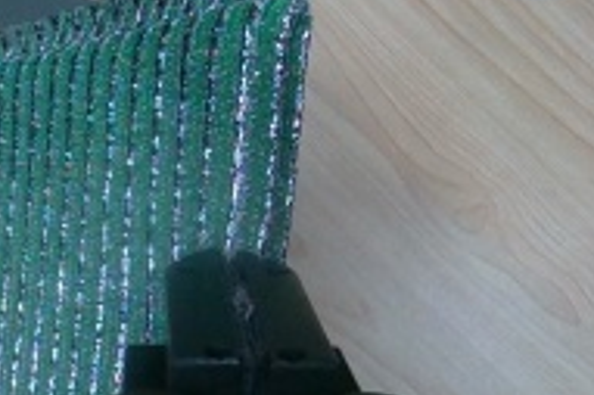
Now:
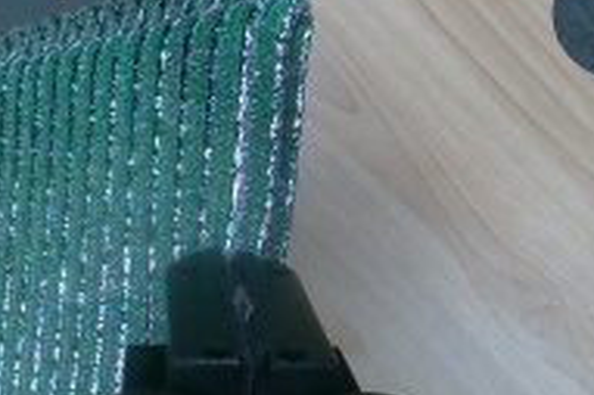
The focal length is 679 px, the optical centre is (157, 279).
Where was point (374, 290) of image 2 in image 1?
[315, 197]
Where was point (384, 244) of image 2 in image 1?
[322, 153]
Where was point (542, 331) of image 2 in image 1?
[474, 229]
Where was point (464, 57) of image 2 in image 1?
out of view
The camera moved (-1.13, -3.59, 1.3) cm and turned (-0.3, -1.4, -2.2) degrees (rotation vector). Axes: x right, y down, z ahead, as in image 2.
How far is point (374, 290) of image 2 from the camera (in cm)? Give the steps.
Same point in image 1: (315, 197)
Lens distortion: small
Corrected for the turn = (315, 197) rotated by (0.3, 1.4, 2.2) degrees = (336, 199)
Shift in y = 199 - 290 = -91 px
Pixels from centre = 199 - 279 = -80 px
Depth = (focal length * move down - pixels from centre * move ahead) / shift = (679 * (-3.59) - (-80) * 1.3) / (-91) = (-2437.61 - (-104)) / (-91) = -2333.61 / (-91) = 25.6 cm
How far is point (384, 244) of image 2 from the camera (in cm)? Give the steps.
Same point in image 1: (322, 153)
Lens distortion: small
Corrected for the turn = (322, 153) rotated by (0.3, 1.4, 2.2) degrees = (345, 155)
Shift in y = 155 - 244 = -89 px
Pixels from centre = 155 - 279 = -124 px
Depth = (focal length * move down - pixels from centre * move ahead) / shift = (679 * (-3.59) - (-124) * 1.3) / (-89) = (-2437.61 - (-161.2)) / (-89) = -2276.41 / (-89) = 25.6 cm
